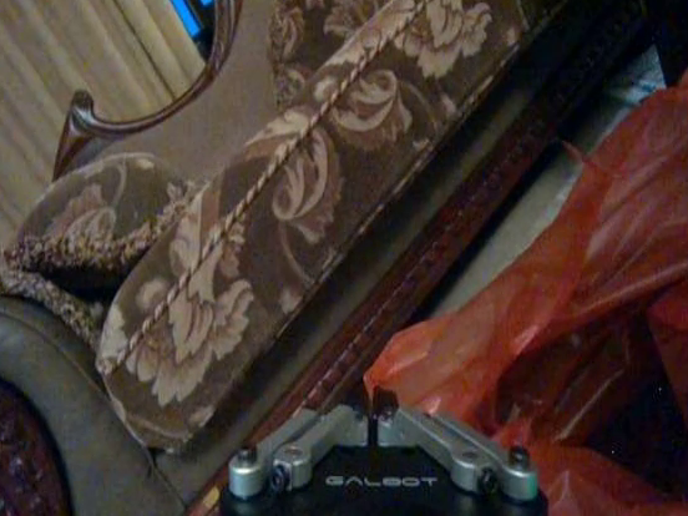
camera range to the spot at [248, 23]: 160 cm.
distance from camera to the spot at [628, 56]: 108 cm.
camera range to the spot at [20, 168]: 181 cm.
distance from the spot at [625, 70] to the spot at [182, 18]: 194 cm.
